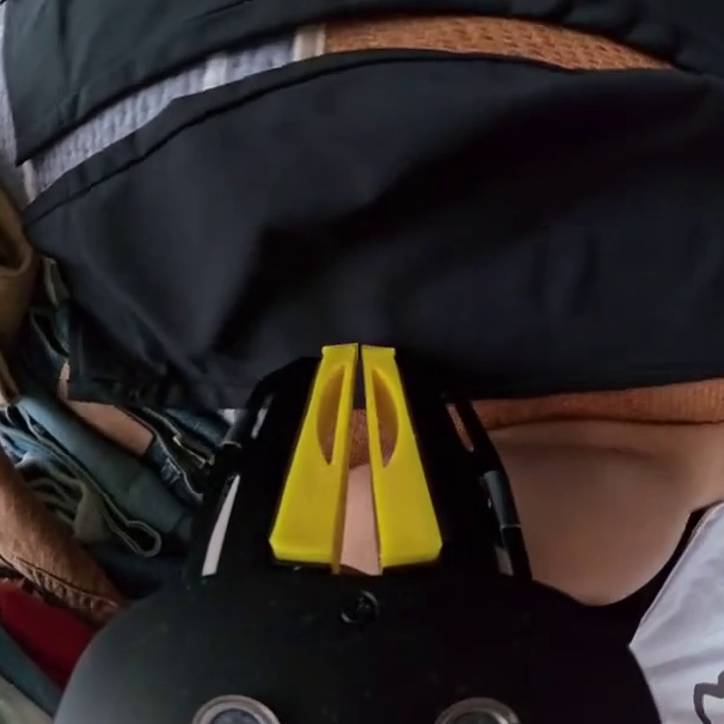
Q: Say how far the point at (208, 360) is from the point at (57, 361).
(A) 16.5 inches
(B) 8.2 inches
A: (B)
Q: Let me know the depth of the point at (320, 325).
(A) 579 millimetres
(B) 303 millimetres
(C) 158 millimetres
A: (B)
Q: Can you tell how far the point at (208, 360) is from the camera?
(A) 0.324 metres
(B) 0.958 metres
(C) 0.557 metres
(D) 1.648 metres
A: (A)
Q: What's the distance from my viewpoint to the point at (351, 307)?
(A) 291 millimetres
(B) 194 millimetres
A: (A)
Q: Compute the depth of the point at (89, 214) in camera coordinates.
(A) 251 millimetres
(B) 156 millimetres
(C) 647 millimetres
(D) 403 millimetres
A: (A)
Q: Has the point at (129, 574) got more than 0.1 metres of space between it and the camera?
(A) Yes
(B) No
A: (A)
